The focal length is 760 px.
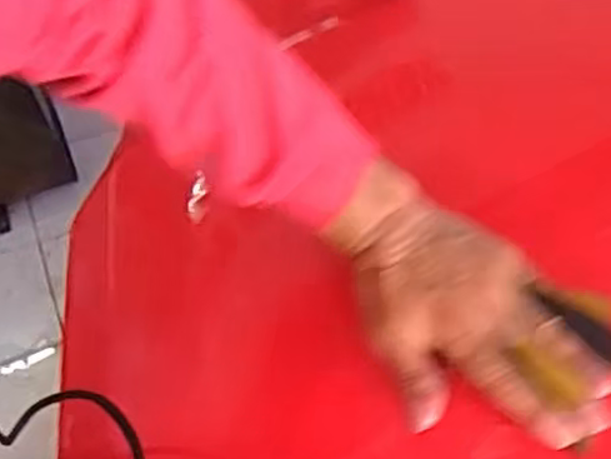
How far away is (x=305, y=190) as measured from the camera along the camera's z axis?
46.1 centimetres

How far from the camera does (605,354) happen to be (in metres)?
0.43

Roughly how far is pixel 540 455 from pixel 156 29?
12.05 inches

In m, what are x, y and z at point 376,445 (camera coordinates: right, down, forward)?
(0.044, 0.128, 0.442)

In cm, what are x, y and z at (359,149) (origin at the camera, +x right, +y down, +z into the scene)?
(3.6, -4.7, 47.1)

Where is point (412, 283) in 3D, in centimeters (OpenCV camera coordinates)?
(6.8, 3.3, 45.8)

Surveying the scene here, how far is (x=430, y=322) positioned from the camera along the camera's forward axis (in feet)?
1.47

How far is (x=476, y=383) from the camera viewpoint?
43.4cm

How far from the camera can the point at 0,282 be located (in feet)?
5.75

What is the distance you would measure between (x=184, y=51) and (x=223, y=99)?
3.0cm

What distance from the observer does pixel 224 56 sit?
1.399 feet

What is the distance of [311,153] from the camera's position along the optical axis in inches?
17.80

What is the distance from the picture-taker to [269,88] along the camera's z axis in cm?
43.6

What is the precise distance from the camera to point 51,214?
1876mm
